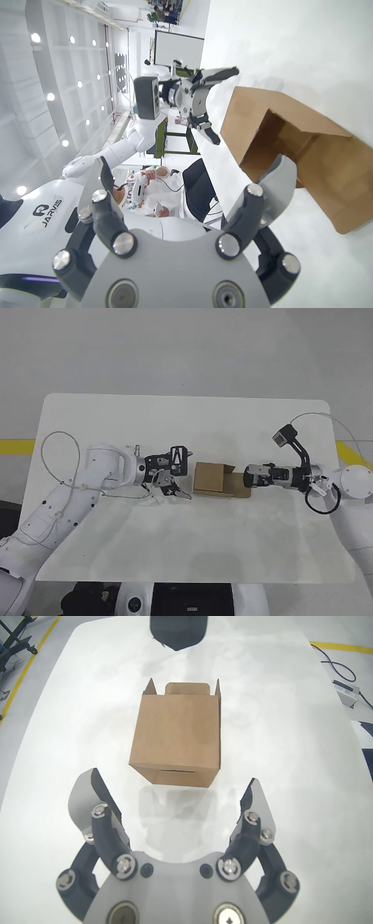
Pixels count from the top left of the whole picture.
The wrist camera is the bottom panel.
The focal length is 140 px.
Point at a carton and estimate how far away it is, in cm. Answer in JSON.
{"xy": [177, 732], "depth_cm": 13.2}
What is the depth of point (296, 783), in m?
0.186
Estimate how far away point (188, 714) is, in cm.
13.7
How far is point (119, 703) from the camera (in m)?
0.253
